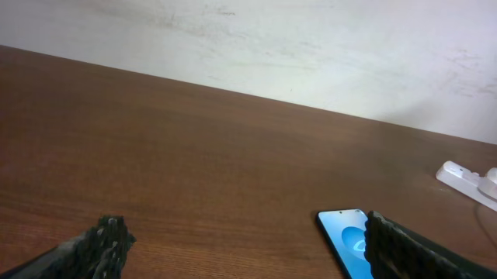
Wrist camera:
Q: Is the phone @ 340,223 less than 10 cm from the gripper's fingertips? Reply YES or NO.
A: NO
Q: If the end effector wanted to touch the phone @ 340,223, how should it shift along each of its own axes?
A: right: 11.8 cm, then down: 16.6 cm, then forward: 17.2 cm
